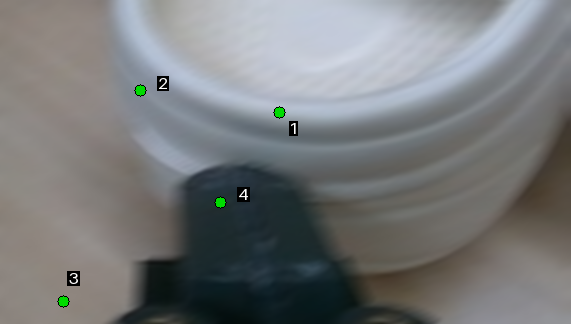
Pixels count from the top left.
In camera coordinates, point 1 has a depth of 9.4cm.
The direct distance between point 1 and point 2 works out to 2.6cm.
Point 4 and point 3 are 8.0cm apart.
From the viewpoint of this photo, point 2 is 10.6cm away.
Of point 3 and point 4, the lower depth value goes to point 4.
